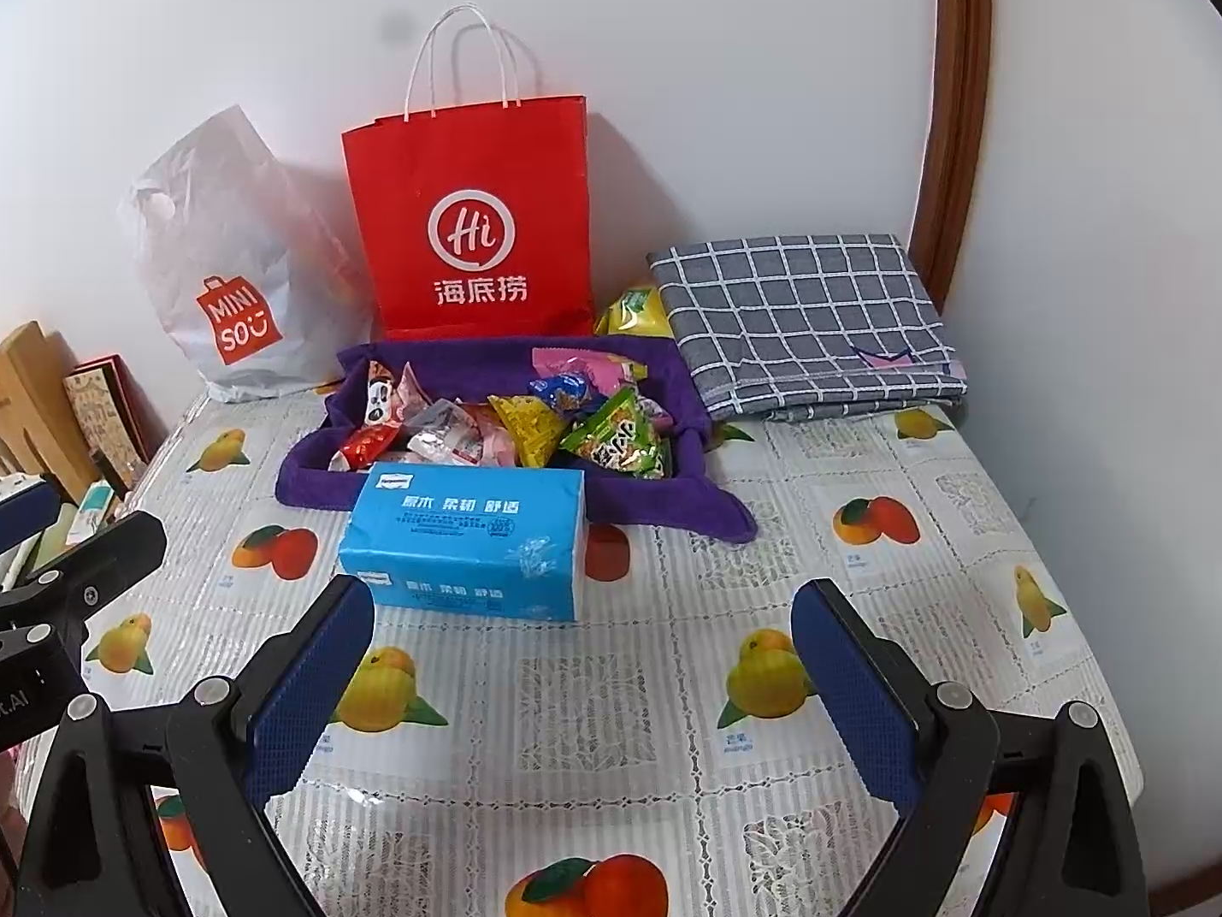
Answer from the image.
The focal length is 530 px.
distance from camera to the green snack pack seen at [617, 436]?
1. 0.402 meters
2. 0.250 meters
1
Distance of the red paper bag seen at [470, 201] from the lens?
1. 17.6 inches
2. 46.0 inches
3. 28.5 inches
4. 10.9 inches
1
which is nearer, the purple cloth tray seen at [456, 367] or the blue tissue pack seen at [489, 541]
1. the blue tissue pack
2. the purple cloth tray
1
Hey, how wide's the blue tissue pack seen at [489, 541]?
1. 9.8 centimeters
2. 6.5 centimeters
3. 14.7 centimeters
1
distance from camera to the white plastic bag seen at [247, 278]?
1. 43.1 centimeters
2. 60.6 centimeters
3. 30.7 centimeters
1
